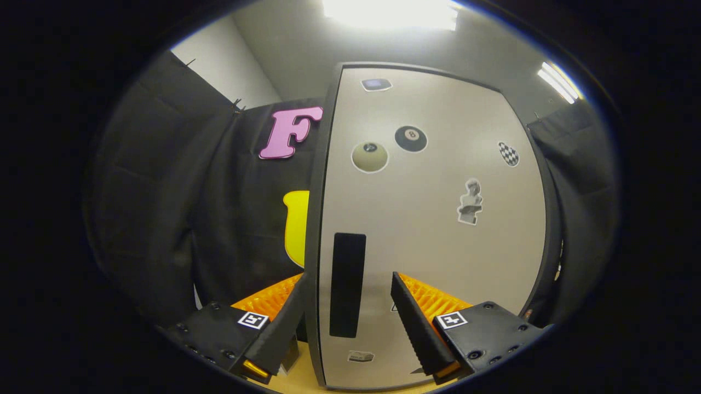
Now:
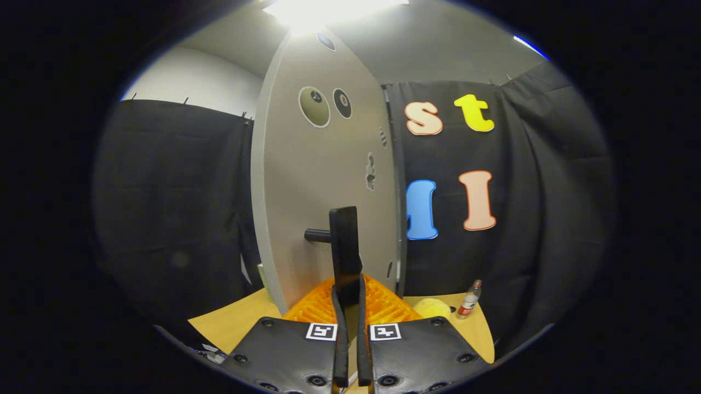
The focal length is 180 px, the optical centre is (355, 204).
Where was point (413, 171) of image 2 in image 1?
hidden
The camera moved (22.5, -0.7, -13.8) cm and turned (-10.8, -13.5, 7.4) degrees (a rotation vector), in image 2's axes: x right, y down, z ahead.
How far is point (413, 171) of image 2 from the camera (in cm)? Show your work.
Same point in image 1: hidden, so can't triangulate
Depth by eye ~ 66.7 cm
